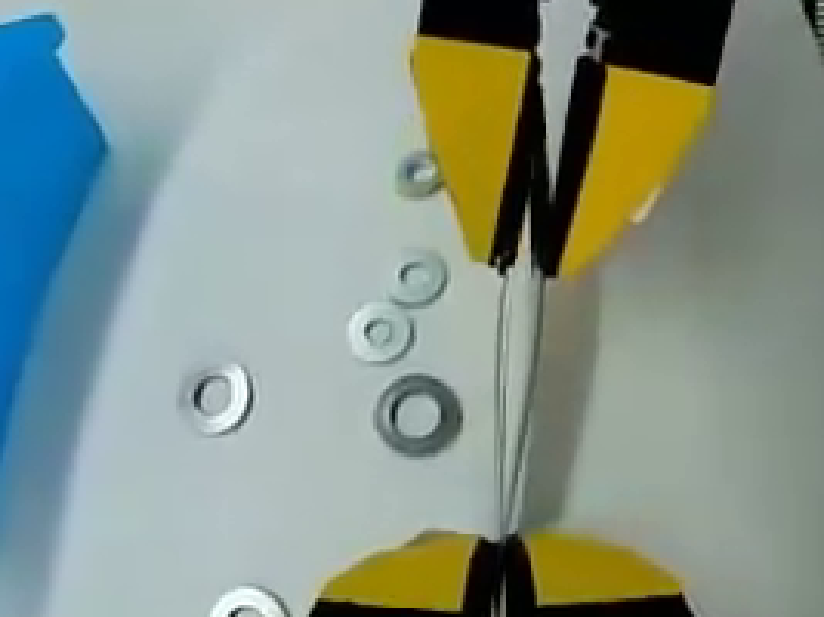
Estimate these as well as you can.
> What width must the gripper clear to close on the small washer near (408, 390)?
1.9 cm
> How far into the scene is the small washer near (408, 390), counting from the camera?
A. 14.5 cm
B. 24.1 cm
A
